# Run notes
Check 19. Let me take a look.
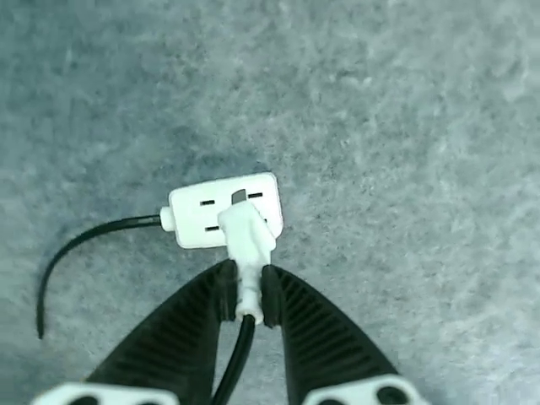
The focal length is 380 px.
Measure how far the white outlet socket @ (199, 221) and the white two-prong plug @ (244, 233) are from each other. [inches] Best guess: 1.5 in.
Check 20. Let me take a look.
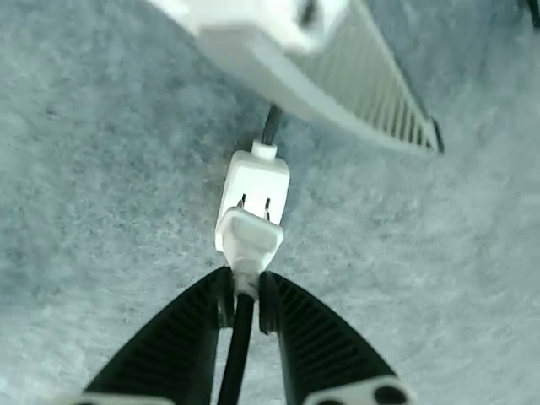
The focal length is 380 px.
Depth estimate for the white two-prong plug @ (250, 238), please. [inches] Estimated at 5.2 in.
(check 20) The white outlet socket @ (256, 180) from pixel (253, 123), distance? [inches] Estimated: 1.2 in.
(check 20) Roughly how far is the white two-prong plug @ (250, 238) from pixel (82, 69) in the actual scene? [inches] About 4.3 in, straight-line.
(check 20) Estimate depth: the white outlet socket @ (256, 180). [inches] It's about 6.8 in away.
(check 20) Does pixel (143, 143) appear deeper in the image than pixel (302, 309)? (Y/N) Y
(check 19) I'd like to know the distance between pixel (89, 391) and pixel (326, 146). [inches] Estimated: 5.3 in.
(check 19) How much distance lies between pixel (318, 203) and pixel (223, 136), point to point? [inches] Just about 2.2 in.
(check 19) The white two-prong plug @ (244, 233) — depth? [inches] 5.6 in from the camera.
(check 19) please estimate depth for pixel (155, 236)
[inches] 7.8 in or so.
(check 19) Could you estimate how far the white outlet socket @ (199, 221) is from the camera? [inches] That's 6.8 in.
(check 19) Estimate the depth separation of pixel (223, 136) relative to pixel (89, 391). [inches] Pixel (223, 136) sits 4.1 in further back.
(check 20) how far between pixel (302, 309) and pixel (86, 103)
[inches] About 5.4 in, straight-line.
